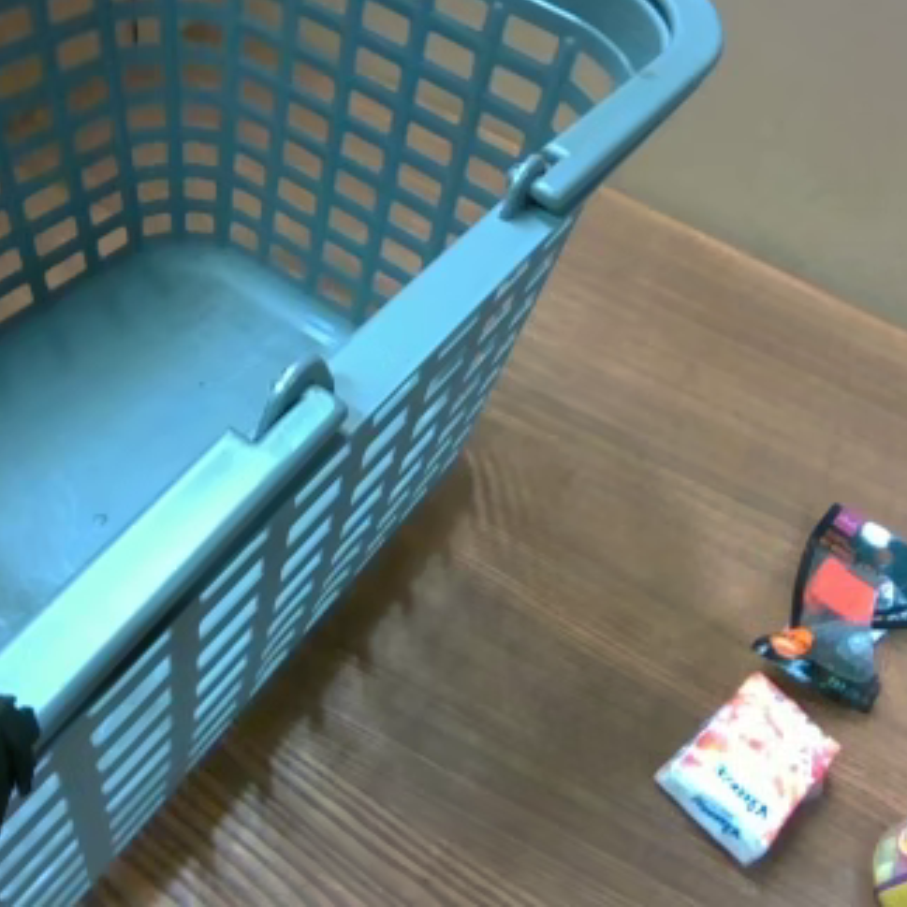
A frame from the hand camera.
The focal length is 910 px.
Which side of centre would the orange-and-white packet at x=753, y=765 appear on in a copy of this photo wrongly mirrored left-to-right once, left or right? Left.
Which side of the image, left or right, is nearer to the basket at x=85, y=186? Left.
